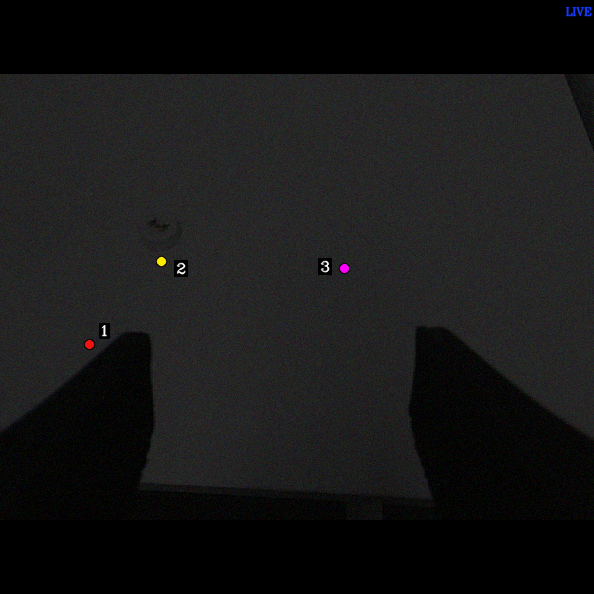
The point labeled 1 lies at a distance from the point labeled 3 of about 18.3 centimeters.
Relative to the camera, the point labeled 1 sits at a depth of 37.8 centimeters.
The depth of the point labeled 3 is 41.7 centimeters.
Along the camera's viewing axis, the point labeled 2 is 41.4 centimeters out.
